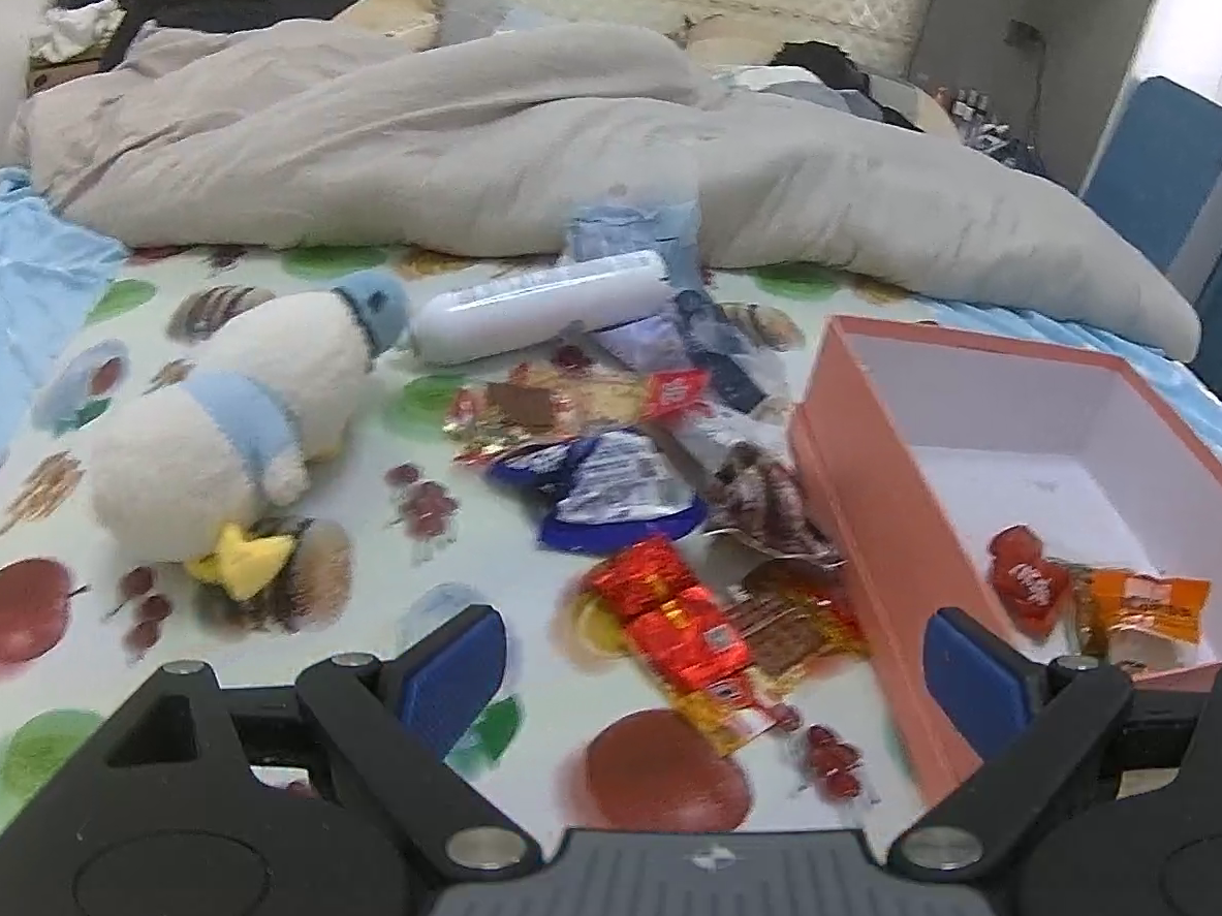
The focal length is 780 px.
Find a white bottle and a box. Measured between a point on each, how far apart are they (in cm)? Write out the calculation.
White bottle: at (502, 314), depth: about 59.6 cm
Box: at (904, 468), depth: about 44.5 cm
Gap in the image plane: about 30.3 cm
Depth gap = 59.6 - 44.5 = 15.1 cm
Total distance = sqrt(gap in the image plane^2 + depth gap^2) = sqrt(30.3^2 + 15.1^2) = 33.9 cm
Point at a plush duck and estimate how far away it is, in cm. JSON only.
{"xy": [187, 464], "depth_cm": 33.7}
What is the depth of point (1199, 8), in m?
1.55
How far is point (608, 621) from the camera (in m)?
0.45
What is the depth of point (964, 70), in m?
2.04
